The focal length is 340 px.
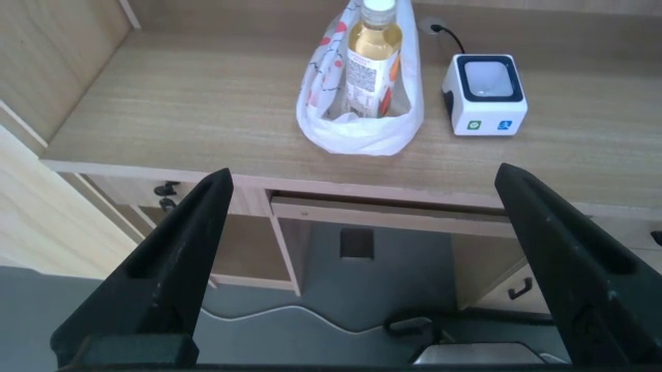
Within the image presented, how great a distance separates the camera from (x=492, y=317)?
1.053m

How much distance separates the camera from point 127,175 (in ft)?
1.632

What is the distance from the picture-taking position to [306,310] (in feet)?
3.508

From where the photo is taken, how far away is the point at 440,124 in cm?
53.0

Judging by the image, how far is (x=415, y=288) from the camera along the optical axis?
1.105m

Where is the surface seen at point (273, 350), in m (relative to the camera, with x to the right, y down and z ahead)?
(-0.159, 0.462, 1.009)

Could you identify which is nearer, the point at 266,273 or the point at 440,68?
the point at 440,68

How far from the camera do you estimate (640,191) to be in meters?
0.467

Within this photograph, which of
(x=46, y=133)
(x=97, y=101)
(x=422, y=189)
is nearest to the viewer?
(x=422, y=189)

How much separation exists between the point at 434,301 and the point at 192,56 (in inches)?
37.34

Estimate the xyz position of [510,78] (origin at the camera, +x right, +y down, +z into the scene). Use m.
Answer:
(0.266, -0.169, 0.496)

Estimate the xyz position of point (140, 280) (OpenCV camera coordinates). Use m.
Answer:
(-0.044, 0.020, 0.080)

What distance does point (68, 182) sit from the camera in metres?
0.563

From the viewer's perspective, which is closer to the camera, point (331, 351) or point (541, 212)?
point (541, 212)

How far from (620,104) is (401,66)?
1.305 feet

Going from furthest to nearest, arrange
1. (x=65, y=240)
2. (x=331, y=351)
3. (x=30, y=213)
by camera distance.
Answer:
(x=331, y=351) > (x=65, y=240) > (x=30, y=213)

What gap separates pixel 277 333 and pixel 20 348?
76.3 cm

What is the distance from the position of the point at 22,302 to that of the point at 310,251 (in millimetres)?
932

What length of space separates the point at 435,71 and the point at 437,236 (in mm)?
736

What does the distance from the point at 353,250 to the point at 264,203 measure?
65.4 centimetres

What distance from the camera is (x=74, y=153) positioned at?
49.6cm

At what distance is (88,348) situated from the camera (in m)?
0.064

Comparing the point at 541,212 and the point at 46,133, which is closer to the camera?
the point at 541,212
